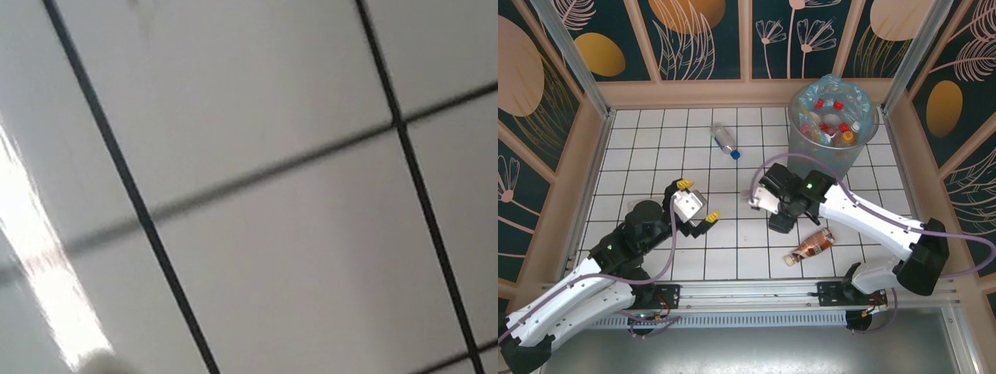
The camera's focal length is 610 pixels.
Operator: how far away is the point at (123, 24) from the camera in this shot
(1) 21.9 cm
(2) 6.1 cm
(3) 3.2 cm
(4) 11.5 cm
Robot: 1
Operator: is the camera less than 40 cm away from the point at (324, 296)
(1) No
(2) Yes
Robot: 2
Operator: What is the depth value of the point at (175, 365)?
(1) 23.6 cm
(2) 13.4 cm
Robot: 1
